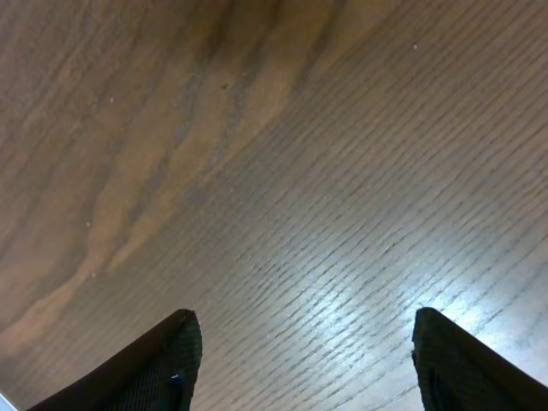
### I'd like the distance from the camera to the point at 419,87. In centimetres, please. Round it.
16 centimetres

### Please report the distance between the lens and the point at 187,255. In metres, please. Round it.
0.21 metres

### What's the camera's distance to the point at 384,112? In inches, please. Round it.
7 inches

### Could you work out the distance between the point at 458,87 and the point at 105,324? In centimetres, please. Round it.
23 centimetres

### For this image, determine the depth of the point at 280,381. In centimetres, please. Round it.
22 centimetres

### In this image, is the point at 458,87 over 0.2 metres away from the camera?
no

